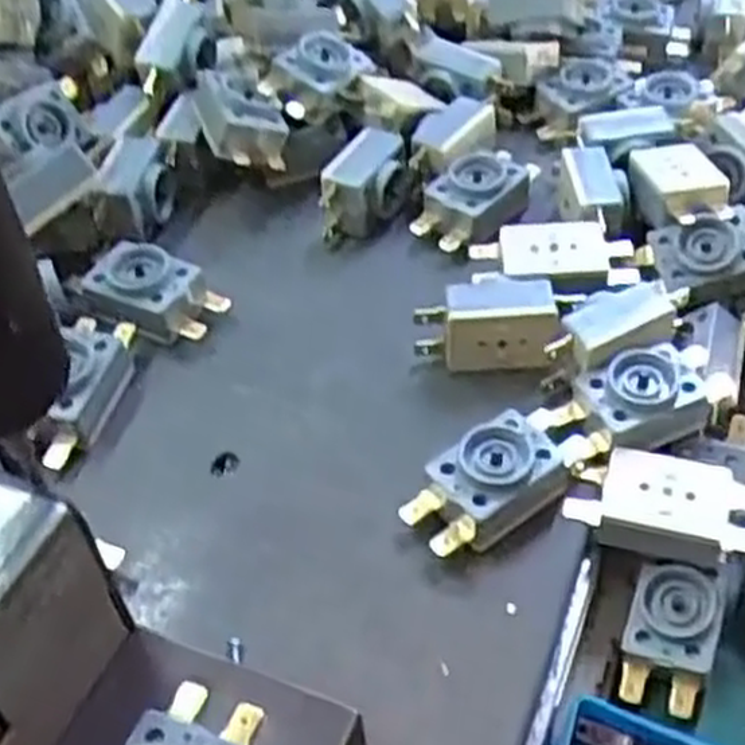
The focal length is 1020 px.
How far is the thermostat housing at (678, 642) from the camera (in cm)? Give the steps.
Edges: (678, 564), (639, 705)
Real span ≈ 4.5 cm
Span in pixels = √((678 - 639)² + (705 - 564)²) = 146 px
Depth = focal length × real span / span in pixels = 1020 × 4.5 / 146 = 31.4 cm
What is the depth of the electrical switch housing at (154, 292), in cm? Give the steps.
Edges: (84, 274), (205, 334)
Real span ≈ 5.0 cm
Span in pixels = √((205 - 84)² + (334 - 274)²) = 135 px
Depth = focal length × real span / span in pixels = 1020 × 5.0 / 135 = 37.8 cm
